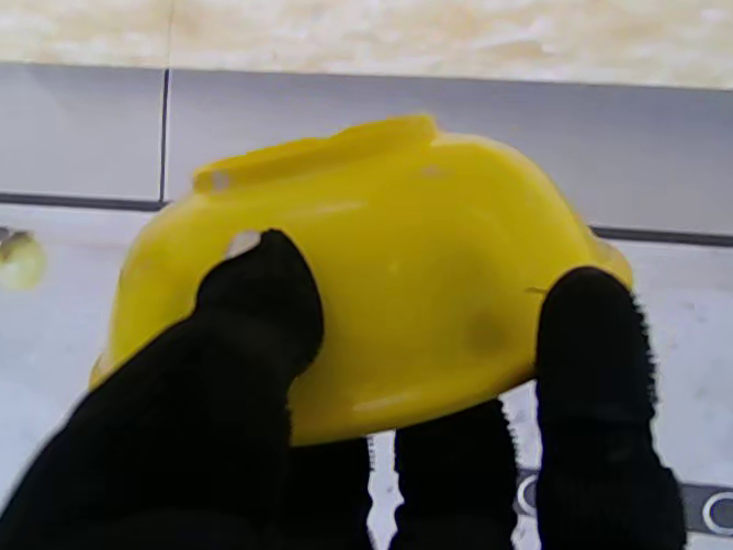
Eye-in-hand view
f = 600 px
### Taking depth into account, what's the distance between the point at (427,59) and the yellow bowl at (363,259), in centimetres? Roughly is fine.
27 centimetres.

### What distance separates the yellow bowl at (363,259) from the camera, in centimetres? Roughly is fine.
13 centimetres.

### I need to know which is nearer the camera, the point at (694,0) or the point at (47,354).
The point at (694,0).

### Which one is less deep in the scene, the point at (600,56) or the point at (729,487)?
The point at (600,56).

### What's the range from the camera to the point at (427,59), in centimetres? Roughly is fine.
36 centimetres.

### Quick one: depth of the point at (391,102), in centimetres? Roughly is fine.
43 centimetres.

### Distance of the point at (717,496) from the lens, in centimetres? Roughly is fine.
42 centimetres.

